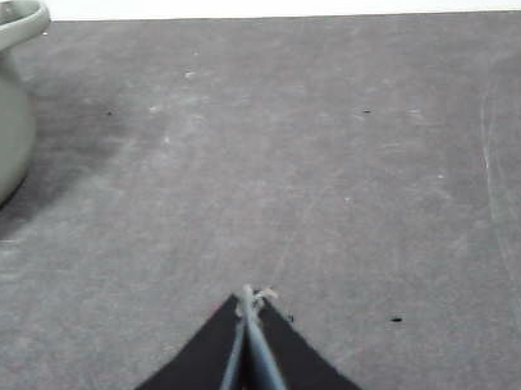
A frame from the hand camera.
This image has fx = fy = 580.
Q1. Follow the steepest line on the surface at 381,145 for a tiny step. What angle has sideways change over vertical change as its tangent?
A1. Roughly 90 deg

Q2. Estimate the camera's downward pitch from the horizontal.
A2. Roughly 33 deg

